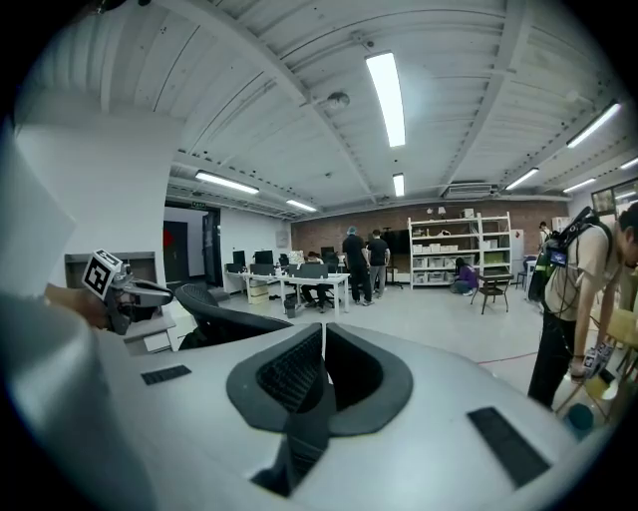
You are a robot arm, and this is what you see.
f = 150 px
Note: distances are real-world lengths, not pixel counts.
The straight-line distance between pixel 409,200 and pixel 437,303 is 3.22 m.
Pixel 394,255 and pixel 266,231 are 4.73 m apart.
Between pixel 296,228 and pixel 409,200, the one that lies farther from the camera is pixel 296,228.
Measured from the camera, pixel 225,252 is 4.33 m away.
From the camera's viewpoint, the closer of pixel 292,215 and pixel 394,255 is pixel 394,255.
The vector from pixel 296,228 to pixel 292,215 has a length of 0.62 m.
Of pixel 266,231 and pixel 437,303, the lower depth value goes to pixel 437,303.
